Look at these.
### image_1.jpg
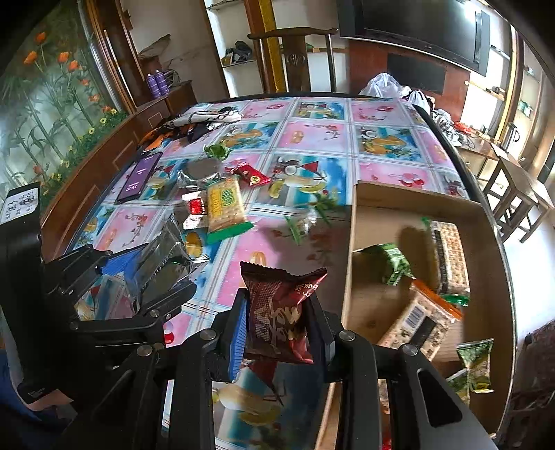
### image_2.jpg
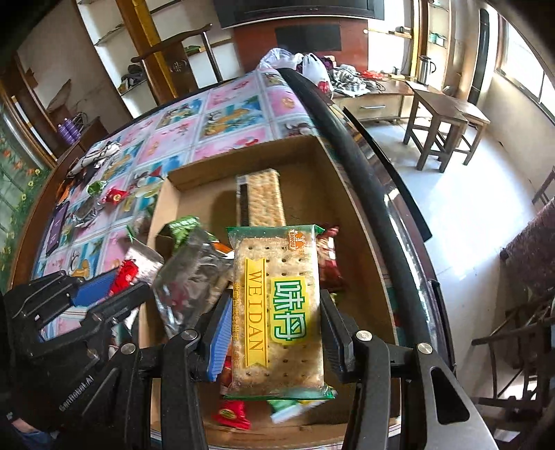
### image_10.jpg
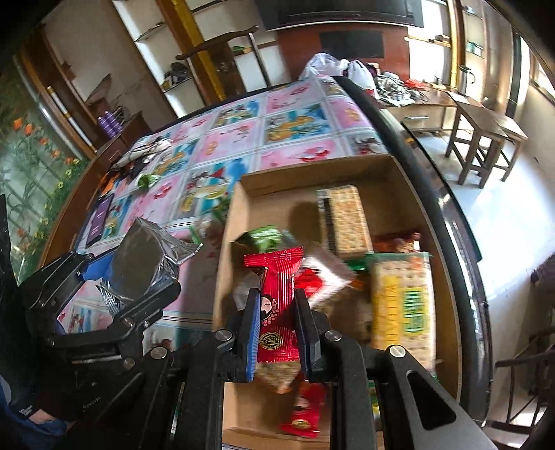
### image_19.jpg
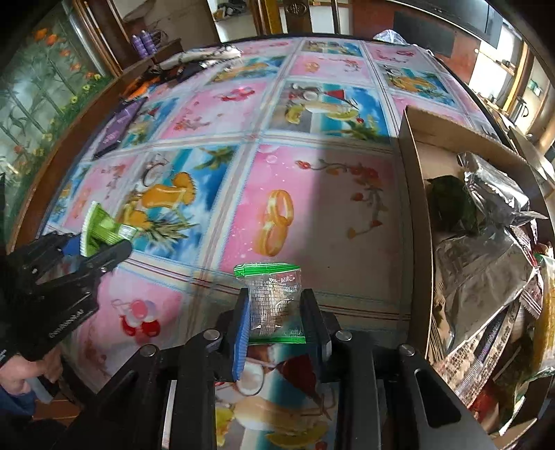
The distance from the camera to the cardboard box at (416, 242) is 12.5 centimetres.
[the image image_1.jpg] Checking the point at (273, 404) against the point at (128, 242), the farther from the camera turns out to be the point at (128, 242).
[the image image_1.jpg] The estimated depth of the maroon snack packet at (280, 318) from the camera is 9.9 centimetres.
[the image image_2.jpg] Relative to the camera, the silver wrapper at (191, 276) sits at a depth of 15.7 centimetres.
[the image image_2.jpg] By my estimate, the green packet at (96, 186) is 33.1 centimetres from the camera.
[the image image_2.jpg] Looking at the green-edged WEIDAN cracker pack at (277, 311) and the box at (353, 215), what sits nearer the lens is the green-edged WEIDAN cracker pack.
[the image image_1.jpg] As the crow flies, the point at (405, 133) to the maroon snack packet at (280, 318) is 46.2 centimetres.
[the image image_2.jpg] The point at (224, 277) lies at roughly 15.5 centimetres from the camera.
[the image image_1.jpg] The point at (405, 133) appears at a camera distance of 35.3 centimetres.
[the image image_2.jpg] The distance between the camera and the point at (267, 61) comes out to 105.4 centimetres.
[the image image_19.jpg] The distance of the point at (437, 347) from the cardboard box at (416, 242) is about 7.4 centimetres.
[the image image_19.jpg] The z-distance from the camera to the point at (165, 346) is 13.0 centimetres.
